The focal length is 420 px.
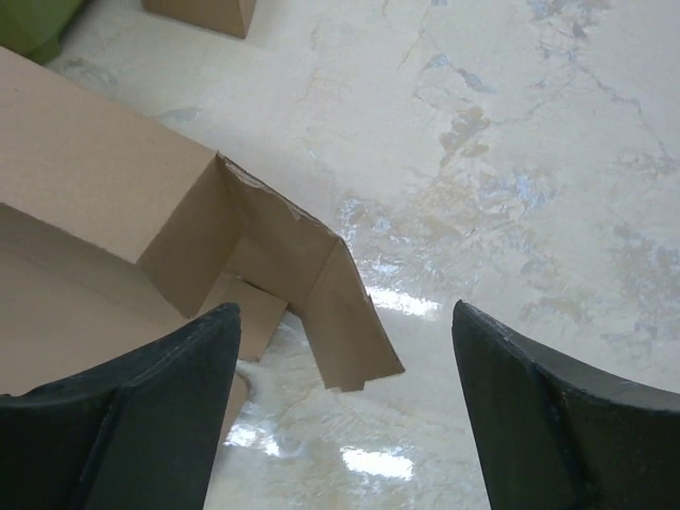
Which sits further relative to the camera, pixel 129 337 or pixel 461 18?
pixel 461 18

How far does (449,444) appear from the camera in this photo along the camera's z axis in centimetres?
34.4

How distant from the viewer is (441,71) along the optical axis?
0.40 metres

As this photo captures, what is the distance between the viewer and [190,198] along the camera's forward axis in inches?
6.73

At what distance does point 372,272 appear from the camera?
359mm

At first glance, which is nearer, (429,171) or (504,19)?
(429,171)

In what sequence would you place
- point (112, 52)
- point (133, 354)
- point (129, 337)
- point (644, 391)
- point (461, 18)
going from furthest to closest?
1. point (461, 18)
2. point (112, 52)
3. point (129, 337)
4. point (133, 354)
5. point (644, 391)

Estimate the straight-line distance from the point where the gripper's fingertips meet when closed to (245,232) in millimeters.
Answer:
111

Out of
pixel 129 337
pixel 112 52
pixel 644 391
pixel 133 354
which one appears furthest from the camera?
pixel 112 52

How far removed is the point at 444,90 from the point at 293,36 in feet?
0.50

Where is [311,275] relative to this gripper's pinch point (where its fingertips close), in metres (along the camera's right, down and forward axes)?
(-0.020, -0.010, 0.091)

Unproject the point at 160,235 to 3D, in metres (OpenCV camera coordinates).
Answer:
(-0.073, -0.010, 0.163)

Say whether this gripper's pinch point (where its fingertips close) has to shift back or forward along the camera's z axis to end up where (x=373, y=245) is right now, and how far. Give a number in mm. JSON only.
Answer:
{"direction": "forward", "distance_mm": 214}

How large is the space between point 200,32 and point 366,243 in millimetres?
244

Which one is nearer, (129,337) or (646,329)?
(129,337)

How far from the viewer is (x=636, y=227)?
403mm

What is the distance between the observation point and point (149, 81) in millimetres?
361

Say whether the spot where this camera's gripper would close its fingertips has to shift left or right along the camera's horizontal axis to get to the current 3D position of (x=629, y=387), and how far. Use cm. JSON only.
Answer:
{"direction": "right", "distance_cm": 5.2}

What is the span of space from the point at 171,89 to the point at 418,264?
0.26 meters

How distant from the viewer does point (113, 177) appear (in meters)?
0.16

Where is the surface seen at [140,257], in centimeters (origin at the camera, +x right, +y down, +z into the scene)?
(-7.9, -0.1, 15.7)

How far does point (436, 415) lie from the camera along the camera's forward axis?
34.6cm

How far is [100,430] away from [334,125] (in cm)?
34.7

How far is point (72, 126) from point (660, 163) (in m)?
0.50

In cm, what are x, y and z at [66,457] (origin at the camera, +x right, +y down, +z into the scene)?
(-4.0, 2.8, 5.9)

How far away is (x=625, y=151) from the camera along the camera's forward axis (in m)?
0.42

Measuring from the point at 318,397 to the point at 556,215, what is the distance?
0.902 feet
